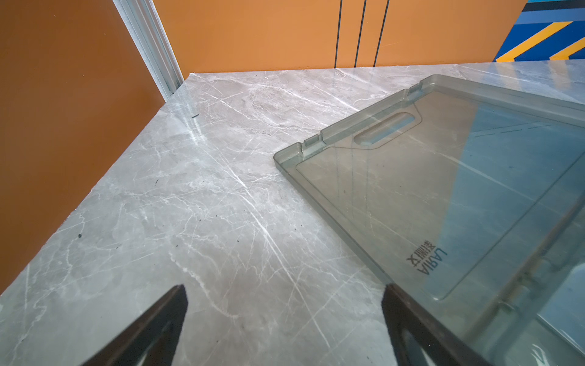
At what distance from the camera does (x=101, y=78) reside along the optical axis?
30.3cm

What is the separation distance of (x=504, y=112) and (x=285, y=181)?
305mm

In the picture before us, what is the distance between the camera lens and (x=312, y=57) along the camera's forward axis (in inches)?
15.44

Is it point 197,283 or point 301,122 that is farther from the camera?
point 301,122

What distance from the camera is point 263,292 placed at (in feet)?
0.518

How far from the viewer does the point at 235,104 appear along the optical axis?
13.40 inches

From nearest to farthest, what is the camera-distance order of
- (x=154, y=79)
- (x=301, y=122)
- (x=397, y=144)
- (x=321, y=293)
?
1. (x=321, y=293)
2. (x=397, y=144)
3. (x=301, y=122)
4. (x=154, y=79)

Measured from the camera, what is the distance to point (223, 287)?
0.162 meters

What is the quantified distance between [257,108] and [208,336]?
27.9 cm

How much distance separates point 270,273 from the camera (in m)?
0.167

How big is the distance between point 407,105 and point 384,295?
0.284 m

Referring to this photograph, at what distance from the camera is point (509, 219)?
0.581ft

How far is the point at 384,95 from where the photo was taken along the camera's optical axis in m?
0.323

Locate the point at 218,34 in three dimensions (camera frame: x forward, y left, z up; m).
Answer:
(0.380, 0.123, 0.253)

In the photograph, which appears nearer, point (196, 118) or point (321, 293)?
point (321, 293)

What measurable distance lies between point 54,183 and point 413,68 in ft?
1.832

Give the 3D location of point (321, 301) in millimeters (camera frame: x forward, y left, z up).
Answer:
(151, -27, -84)

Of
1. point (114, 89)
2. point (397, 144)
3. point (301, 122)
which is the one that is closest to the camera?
point (397, 144)

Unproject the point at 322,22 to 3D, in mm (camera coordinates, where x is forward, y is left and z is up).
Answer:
(354, -66, 254)

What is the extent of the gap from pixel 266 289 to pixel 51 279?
18.8 centimetres

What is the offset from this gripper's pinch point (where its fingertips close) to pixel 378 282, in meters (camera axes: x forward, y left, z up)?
(0.061, -0.072, -0.022)

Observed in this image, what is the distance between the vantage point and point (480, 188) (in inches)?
7.85

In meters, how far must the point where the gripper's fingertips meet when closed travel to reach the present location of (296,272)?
0.074

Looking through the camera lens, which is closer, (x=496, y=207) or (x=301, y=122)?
(x=496, y=207)

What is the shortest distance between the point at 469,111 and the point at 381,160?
160mm

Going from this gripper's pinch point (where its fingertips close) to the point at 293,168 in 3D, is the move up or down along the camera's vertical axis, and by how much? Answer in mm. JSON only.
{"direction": "up", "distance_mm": 63}

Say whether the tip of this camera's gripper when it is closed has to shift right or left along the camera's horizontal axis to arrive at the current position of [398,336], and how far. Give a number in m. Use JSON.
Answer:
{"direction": "right", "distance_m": 0.048}
